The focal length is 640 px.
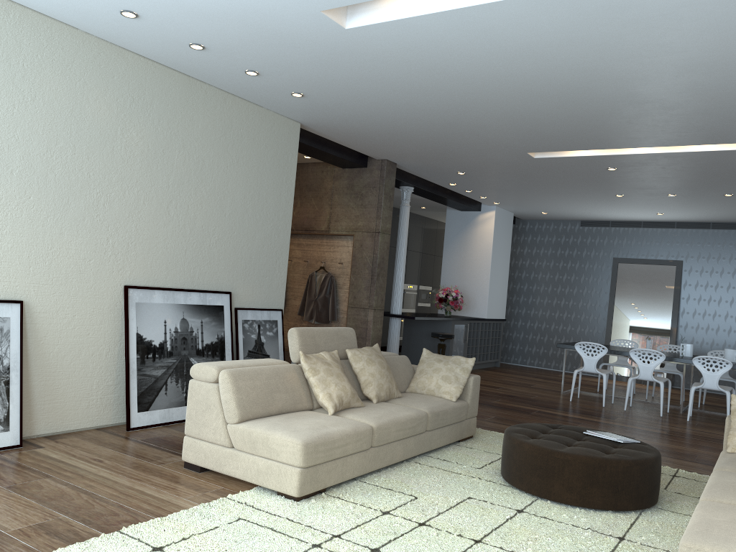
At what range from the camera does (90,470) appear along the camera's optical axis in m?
3.97

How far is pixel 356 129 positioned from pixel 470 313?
5.68 meters

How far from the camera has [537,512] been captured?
3.86 meters

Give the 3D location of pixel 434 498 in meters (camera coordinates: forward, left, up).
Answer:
(3.95, -0.41, -1.38)

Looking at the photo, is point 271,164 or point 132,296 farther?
point 271,164

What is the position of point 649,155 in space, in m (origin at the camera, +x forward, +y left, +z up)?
(6.95, -3.07, 1.31)

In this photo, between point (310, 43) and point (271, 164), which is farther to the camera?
point (271, 164)

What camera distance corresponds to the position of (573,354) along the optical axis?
12464mm

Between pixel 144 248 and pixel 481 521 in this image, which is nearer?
pixel 481 521

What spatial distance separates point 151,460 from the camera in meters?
4.29

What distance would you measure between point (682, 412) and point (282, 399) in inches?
252

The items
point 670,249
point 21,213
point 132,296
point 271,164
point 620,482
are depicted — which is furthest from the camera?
point 670,249

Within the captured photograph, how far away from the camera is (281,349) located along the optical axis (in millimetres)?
6687

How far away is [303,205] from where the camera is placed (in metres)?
9.06

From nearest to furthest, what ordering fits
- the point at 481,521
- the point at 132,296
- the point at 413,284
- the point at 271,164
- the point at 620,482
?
1. the point at 481,521
2. the point at 620,482
3. the point at 132,296
4. the point at 271,164
5. the point at 413,284

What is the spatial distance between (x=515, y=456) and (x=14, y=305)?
358 centimetres

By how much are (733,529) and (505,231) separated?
9.62 metres

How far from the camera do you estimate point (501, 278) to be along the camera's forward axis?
39.5 ft

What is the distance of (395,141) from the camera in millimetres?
7312

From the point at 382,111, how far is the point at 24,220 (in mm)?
3281

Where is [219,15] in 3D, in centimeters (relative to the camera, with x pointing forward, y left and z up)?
(422, 98, 173)

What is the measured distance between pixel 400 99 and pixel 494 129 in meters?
1.21

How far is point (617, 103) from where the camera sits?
17.4 feet
